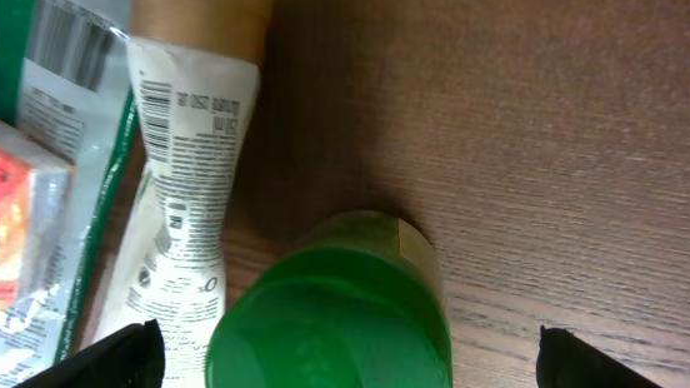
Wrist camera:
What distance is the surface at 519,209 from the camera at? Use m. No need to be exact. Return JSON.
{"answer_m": 0.17}

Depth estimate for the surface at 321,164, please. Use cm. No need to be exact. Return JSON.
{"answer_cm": 18}

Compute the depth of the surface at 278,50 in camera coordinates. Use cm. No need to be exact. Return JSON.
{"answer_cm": 18}

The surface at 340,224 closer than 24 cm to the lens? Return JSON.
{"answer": true}

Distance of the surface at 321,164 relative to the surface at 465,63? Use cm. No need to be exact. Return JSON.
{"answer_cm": 7}

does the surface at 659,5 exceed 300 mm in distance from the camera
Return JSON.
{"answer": false}

